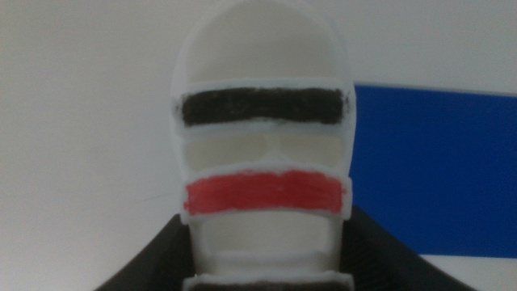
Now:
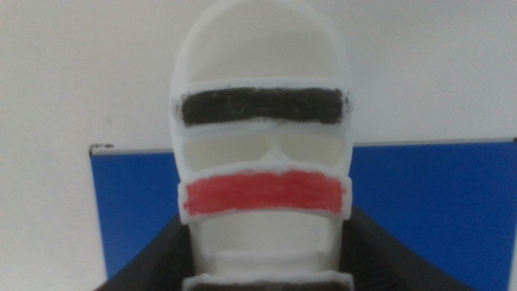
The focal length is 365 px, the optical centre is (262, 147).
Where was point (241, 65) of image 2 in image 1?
moved
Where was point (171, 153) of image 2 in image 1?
hidden
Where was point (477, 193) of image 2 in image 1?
out of view
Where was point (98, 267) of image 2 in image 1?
hidden
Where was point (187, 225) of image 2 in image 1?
on the gripper
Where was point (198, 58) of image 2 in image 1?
moved
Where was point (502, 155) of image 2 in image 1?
out of view
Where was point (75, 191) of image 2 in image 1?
hidden
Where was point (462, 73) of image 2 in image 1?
out of view
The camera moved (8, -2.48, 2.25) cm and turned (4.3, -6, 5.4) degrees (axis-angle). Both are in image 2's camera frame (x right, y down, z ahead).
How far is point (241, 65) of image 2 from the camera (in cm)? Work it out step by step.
In image 1: it moved, so can't triangulate
Estimated depth ≈ 8.6 cm
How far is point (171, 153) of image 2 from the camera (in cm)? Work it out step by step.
In image 1: hidden, so can't triangulate
Estimated depth ≈ 16.2 cm
